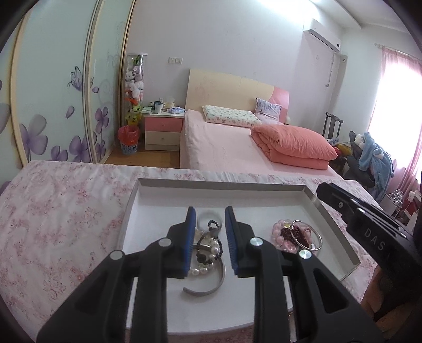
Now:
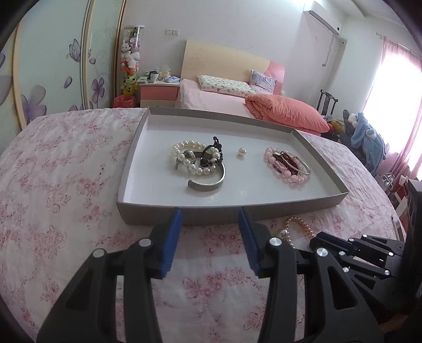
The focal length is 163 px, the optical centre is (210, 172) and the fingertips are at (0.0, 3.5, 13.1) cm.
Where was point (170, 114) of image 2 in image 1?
[163, 185]
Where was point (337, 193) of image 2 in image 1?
[350, 266]
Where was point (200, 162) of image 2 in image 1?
[196, 256]
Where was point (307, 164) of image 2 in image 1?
[320, 232]
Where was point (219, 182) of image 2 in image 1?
[218, 286]
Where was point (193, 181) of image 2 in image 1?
[188, 287]
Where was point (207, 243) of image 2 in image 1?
out of view
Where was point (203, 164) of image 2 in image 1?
[200, 262]
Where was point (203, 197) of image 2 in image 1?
[200, 303]
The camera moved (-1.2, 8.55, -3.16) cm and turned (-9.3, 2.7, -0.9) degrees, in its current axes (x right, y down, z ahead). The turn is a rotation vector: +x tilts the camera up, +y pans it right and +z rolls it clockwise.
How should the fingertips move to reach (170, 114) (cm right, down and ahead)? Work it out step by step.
Same point in image 1: (163, 185)
Lens distortion: too large to triangulate
Depth by eye ≈ 27.5 cm
Right of the camera ≈ -7.2 cm
Down from the camera ≈ -10.5 cm
Offset = (right, down, depth) - fingertips = (-7.2, -10.5, 27.5) - (0.0, 3.5, 13.1) = (-7.2, -14.0, 14.4) cm
Would the fingertips close on that exact spot? no
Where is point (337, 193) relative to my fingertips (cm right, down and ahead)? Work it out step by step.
Same point in image 1: (350, 266)
Lens distortion: too large to triangulate
Depth by eye ≈ 22.2 cm
Right of the camera ≈ 22.8 cm
Down from the camera ≈ 3.8 cm
Offset = (right, down, depth) - fingertips = (22.8, 3.8, 22.2) - (0.0, 3.5, 13.1) = (22.8, 0.3, 9.1) cm
Would the fingertips close on that exact spot? no
